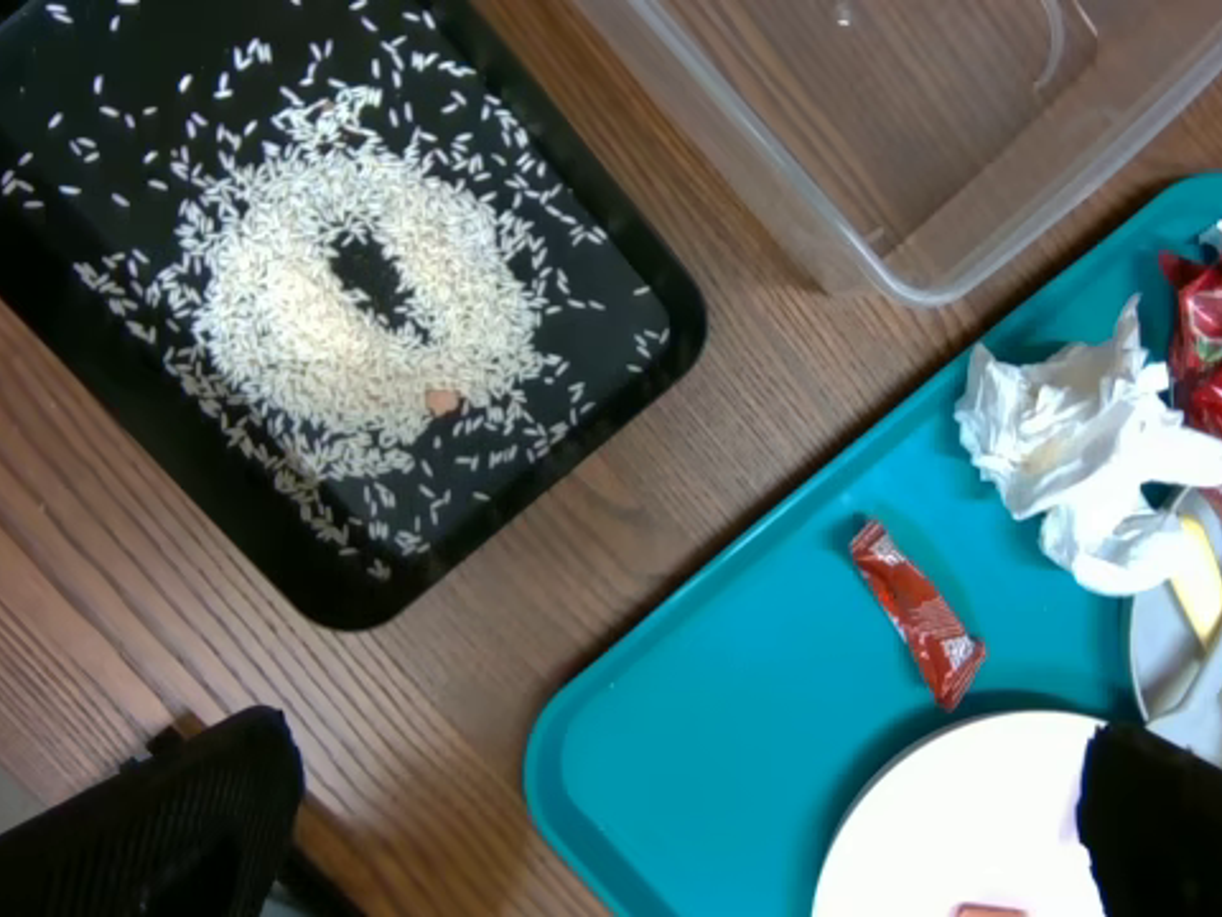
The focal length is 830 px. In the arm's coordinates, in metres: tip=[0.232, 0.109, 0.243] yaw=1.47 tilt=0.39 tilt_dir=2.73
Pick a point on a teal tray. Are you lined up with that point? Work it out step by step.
Teal tray: pixel (716, 739)
Where the gripper would land: (614, 489)
Offset right in the image ~ 0.043 m
Offset up in the image ~ -0.109 m
Image right, in the arm's axes = (cos(yaw), sin(yaw)) = (cos(1.47), sin(1.47)) = (0.101, 0.995)
Image up, in the arm's axes = (-sin(yaw), cos(yaw)) = (-0.995, 0.101)
Move = offset right * image right + offset up * image up = 0.043 * (0.101, 0.995) + (-0.109) * (-0.995, 0.101) = (0.113, 0.032) m
New position = tip + move = (0.232, 0.109) + (0.113, 0.032) = (0.345, 0.141) m
Length of the move = sqrt(0.113**2 + 0.032**2) = 0.117 m
Lined up (within 0.02 m)? 0.117 >= 0.02, so no
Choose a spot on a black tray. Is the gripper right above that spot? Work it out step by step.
Black tray: pixel (19, 243)
Where the gripper would land: (614, 489)
Offset right in the image ~ -0.223 m
Offset up in the image ~ 0.095 m
Image right, in the arm's axes = (cos(yaw), sin(yaw)) = (cos(1.47), sin(1.47)) = (0.101, 0.995)
Image up, in the arm's axes = (-sin(yaw), cos(yaw)) = (-0.995, 0.101)
Move = offset right * image right + offset up * image up = -0.223 * (0.101, 0.995) + 0.095 * (-0.995, 0.101) = (-0.117, -0.212) m
New position = tip + move = (0.232, 0.109) + (-0.117, -0.212) = (0.115, -0.103) m
Length of the move = sqrt((-0.117)**2 + (-0.212)**2) = 0.242 m
Lined up (within 0.02 m)? 0.242 >= 0.02, so no
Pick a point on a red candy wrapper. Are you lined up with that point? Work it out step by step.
Red candy wrapper: pixel (948, 650)
Where the gripper would land: (614, 489)
Offset right in the image ~ 0.139 m
Offset up in the image ~ -0.067 m
Image right, in the arm's axes = (cos(yaw), sin(yaw)) = (cos(1.47), sin(1.47)) = (0.101, 0.995)
Image up, in the arm's axes = (-sin(yaw), cos(yaw)) = (-0.995, 0.101)
Move = offset right * image right + offset up * image up = 0.139 * (0.101, 0.995) + (-0.067) * (-0.995, 0.101) = (0.081, 0.132) m
New position = tip + move = (0.232, 0.109) + (0.081, 0.132) = (0.313, 0.241) m
Length of the move = sqrt(0.081**2 + 0.132**2) = 0.155 m
Lined up (within 0.02 m)? 0.155 >= 0.02, so no
